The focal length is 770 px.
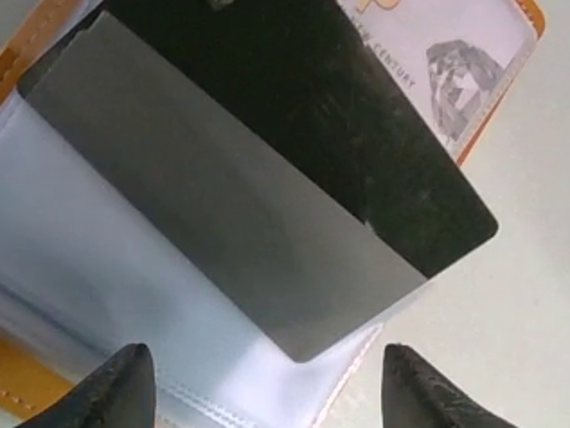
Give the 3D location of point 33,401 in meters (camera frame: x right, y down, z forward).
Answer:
(-0.052, 0.038, 0.154)

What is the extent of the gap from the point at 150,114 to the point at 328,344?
2.52 inches

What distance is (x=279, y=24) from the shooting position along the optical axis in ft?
0.46

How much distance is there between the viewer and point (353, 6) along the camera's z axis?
0.576 ft

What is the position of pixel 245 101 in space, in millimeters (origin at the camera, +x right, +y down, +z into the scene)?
(-7, -20, 141)

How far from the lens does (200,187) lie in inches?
5.84

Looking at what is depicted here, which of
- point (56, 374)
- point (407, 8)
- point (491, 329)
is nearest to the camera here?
point (56, 374)

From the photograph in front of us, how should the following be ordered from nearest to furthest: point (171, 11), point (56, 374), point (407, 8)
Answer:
point (171, 11), point (56, 374), point (407, 8)

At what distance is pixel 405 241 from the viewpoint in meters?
0.16

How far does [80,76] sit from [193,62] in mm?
20

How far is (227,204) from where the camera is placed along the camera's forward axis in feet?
0.49

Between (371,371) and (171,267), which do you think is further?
(371,371)

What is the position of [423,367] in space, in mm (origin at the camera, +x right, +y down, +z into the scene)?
(23, 25, 127)

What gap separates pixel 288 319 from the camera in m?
0.16

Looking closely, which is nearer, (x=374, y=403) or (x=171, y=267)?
(x=171, y=267)

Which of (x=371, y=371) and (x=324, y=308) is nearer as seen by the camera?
(x=324, y=308)

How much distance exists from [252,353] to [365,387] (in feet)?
0.16

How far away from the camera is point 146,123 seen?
0.14 m

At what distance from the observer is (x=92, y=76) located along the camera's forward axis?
137mm

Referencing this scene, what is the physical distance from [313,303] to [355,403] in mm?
49

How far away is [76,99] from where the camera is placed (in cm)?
13.9

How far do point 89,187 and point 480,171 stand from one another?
0.375 feet

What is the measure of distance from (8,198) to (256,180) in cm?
4.6
